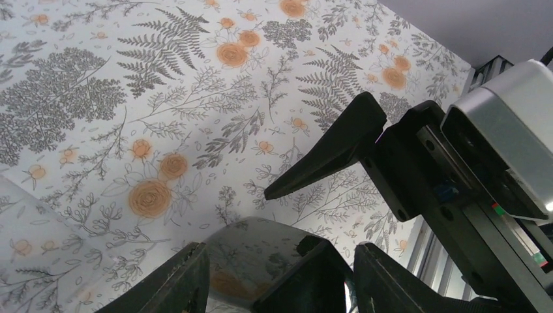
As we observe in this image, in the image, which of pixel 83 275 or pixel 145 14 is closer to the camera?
pixel 83 275

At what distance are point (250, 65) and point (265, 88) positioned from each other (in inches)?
1.58

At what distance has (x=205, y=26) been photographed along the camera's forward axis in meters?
0.388

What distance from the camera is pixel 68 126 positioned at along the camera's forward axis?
0.291m

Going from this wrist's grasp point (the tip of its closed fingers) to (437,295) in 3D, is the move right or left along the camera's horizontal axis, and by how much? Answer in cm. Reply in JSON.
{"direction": "right", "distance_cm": 3.2}

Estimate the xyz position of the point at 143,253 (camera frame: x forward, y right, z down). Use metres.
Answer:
(0.262, -0.126, 0.092)

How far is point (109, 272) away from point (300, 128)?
25.3 centimetres

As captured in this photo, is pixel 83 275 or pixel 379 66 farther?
pixel 379 66

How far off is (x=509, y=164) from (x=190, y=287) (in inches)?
3.98

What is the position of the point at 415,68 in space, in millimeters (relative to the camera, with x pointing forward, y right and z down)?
(464, 228, -145)

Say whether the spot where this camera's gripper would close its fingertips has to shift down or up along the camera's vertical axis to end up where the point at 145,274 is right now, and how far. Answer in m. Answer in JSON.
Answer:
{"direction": "down", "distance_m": 0.074}

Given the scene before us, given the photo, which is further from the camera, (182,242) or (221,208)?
(221,208)

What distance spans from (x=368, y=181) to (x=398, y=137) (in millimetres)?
197

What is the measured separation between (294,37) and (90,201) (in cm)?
33.8

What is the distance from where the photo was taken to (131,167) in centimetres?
29.0

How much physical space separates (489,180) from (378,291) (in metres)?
0.078

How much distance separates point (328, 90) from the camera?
0.398m

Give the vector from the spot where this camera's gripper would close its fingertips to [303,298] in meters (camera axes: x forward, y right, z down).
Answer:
(-0.002, 0.007, 0.013)

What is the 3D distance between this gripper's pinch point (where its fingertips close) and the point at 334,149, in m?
0.073

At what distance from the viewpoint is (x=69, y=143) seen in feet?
0.933

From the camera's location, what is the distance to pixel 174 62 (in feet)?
1.159

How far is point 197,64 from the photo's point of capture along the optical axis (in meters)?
0.360

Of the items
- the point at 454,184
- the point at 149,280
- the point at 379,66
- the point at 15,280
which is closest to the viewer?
the point at 149,280

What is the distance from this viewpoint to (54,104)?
0.971ft

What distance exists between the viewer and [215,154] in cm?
31.9

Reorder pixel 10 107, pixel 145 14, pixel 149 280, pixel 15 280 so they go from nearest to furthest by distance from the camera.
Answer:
pixel 149 280
pixel 15 280
pixel 10 107
pixel 145 14

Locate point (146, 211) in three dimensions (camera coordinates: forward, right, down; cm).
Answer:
(27.7, -13.0, 5.5)
